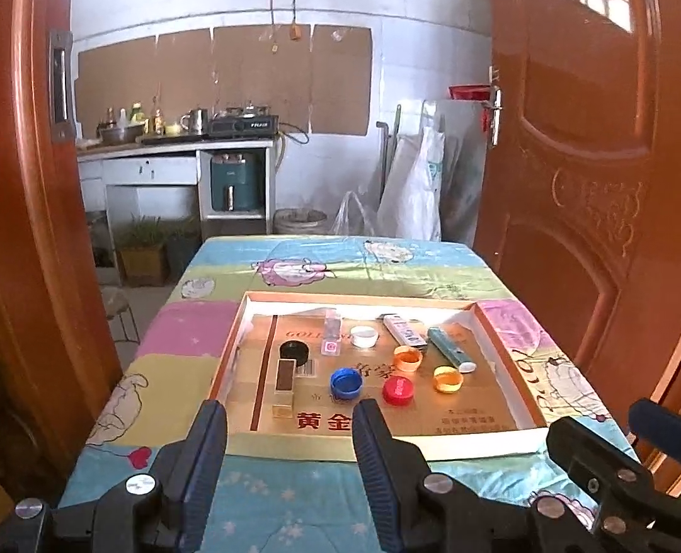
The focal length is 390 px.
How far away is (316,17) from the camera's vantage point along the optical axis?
1841 millimetres

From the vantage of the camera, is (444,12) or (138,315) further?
(444,12)

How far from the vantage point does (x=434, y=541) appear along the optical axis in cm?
6.4

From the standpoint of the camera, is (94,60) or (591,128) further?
(94,60)

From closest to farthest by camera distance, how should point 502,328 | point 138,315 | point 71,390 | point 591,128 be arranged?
1. point 71,390
2. point 502,328
3. point 591,128
4. point 138,315

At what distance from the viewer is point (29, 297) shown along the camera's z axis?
0.718 ft

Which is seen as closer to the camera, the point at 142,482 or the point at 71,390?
the point at 142,482

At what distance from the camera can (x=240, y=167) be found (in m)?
1.780

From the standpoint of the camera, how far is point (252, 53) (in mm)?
1893

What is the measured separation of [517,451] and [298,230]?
5.689 feet

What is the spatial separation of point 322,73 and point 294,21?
1.170ft

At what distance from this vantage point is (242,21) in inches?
70.99

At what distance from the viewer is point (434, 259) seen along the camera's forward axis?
70.7 cm

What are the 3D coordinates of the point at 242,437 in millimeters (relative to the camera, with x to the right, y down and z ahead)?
(-73, 123, 272)

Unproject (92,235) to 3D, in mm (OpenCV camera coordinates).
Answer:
(-1325, -248, 1774)

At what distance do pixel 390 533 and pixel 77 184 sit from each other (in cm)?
34.8

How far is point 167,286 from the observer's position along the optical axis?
1.893 metres

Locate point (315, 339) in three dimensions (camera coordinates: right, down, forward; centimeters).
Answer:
(-2.8, 7.2, 43.9)

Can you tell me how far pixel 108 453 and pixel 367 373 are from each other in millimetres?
259

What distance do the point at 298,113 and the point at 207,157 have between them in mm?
641

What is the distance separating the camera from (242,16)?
1790 mm

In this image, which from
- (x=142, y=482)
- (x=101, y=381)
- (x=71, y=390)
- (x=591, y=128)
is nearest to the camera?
(x=142, y=482)

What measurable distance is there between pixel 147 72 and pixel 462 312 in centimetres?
224.6
